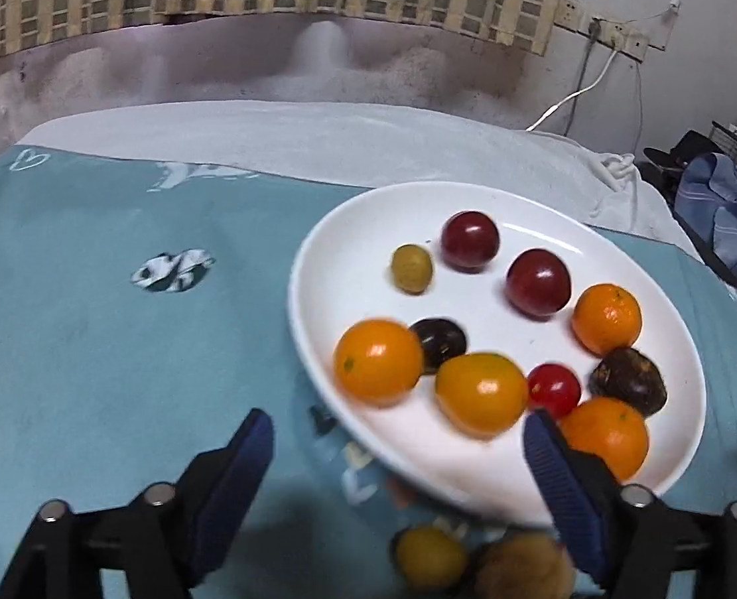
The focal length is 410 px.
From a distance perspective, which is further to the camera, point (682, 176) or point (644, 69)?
point (644, 69)

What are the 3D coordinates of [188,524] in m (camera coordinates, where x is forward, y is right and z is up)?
(0.064, -0.035, -0.042)

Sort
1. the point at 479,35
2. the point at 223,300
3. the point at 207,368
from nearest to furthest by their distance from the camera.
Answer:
the point at 207,368 → the point at 223,300 → the point at 479,35

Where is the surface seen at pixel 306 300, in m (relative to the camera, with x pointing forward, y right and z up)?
(0.195, -0.030, 0.000)

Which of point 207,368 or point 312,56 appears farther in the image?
point 312,56

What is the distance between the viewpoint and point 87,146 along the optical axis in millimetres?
357

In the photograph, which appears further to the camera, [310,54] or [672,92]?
[672,92]

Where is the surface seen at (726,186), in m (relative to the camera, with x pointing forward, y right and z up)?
(0.750, 0.955, 0.314)

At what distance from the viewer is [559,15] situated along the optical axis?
2.492ft

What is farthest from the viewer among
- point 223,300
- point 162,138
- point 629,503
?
point 162,138

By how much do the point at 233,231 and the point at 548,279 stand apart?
20.4 centimetres

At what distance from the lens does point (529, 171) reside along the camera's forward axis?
1.378 ft

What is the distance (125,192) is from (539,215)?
1.107 feet

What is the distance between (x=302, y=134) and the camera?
40.6cm

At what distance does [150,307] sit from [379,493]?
0.519 ft

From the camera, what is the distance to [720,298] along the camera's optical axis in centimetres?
27.0

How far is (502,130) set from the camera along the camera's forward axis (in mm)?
471

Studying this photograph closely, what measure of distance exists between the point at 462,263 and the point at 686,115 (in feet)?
4.312

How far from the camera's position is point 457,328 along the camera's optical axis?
194mm

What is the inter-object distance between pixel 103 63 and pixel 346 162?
828 mm

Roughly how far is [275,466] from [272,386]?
4.0 centimetres

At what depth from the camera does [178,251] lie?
0.790ft

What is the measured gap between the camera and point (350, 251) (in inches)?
9.66
